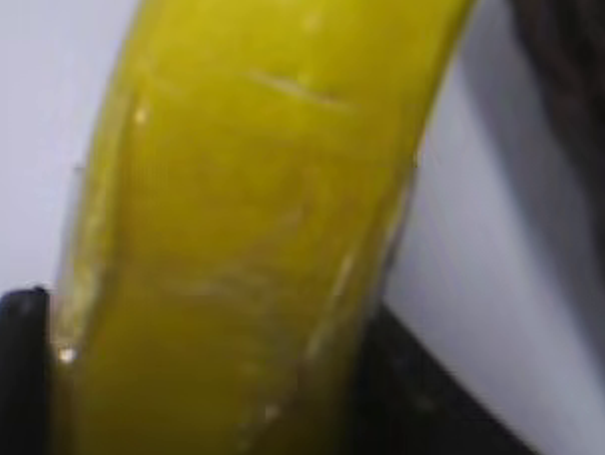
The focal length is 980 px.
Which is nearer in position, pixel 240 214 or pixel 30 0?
pixel 240 214

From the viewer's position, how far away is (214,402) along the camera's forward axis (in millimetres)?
86

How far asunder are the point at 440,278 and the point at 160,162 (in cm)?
25.3

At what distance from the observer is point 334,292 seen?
8.8 cm

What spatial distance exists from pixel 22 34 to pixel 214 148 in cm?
26.5

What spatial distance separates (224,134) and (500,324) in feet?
0.847

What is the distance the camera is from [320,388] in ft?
0.299

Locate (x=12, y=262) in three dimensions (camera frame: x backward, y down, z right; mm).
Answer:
(-321, 12, -96)

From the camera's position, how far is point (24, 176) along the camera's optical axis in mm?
323

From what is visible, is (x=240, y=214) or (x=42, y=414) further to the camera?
(x=42, y=414)

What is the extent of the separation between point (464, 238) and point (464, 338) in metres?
0.032

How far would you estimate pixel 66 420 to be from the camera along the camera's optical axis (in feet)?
0.299

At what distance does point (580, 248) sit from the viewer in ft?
1.092

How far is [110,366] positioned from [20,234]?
0.809 feet

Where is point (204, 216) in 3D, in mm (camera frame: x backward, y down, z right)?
(-84, -1, -8)

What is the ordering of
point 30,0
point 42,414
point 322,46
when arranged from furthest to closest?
1. point 30,0
2. point 42,414
3. point 322,46

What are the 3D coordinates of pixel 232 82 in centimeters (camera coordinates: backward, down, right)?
(-8.3, -1.2, -0.6)

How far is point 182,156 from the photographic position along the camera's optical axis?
83 mm

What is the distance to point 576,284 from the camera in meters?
0.332

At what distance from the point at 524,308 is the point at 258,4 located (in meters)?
0.262

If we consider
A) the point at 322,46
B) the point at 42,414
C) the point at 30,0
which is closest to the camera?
the point at 322,46

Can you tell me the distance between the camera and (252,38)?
8.2 cm
